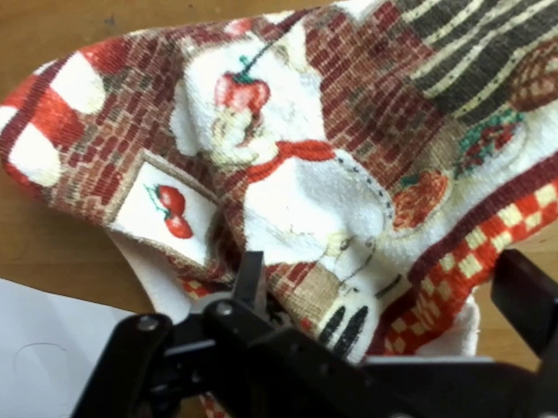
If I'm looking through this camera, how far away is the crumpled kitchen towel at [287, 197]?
203 mm
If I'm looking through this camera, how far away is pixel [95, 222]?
213 mm
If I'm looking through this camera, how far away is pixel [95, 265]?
299 mm
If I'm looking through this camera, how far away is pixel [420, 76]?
177 mm
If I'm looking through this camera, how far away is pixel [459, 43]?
169 mm
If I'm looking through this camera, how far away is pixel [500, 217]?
153 mm
